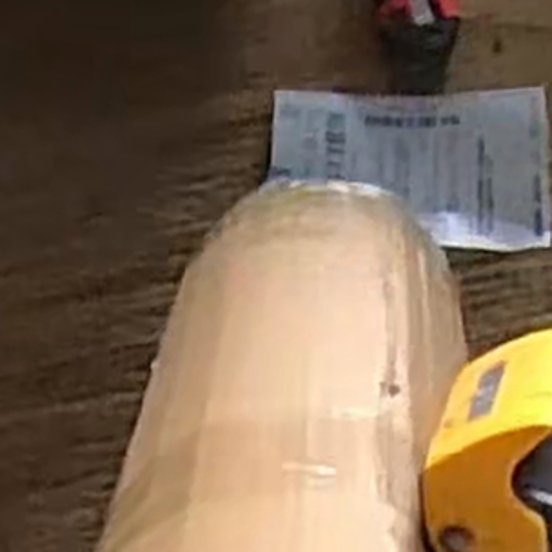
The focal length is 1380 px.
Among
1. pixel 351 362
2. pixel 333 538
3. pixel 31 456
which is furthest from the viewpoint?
pixel 31 456

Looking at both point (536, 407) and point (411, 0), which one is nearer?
point (536, 407)

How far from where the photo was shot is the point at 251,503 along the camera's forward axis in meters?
0.367

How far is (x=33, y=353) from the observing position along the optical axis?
2.090ft

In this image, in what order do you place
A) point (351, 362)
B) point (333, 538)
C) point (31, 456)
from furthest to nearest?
point (31, 456) → point (351, 362) → point (333, 538)

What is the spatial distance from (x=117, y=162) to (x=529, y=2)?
20.8 cm

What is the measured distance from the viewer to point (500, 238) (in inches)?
24.56

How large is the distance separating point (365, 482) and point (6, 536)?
294 mm

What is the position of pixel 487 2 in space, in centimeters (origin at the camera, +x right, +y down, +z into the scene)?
(10.0, -13.0, 65.2)

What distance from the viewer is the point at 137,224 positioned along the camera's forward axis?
2.115 feet

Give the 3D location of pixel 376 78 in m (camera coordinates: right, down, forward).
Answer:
(0.048, -0.093, 0.650)

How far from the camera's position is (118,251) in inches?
25.32

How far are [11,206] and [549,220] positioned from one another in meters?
0.247

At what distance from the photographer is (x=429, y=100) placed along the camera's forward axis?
64.1cm

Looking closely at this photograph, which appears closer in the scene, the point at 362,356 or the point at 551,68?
the point at 362,356

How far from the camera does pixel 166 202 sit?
645mm

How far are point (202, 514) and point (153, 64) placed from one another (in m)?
0.325

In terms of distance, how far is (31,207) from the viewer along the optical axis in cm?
64.4

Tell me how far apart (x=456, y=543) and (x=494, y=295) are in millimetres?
290

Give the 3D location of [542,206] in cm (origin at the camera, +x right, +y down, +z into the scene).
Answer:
(12.0, -3.1, 62.0)

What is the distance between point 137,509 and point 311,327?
0.087m

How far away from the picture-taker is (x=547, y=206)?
62.0cm

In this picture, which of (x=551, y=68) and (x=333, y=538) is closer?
(x=333, y=538)
